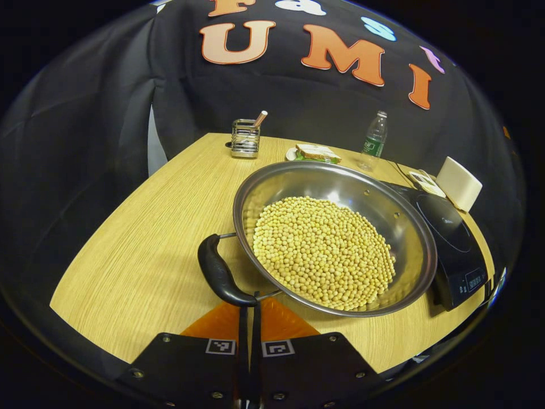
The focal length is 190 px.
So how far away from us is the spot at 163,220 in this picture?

Approximately 9.3 inches

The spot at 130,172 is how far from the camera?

Approximately 21.9 inches

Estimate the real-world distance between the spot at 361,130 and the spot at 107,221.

Approximately 36.3 inches

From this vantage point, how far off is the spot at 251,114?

Approximately 26.7 inches

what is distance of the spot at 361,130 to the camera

Approximately 26.8 inches

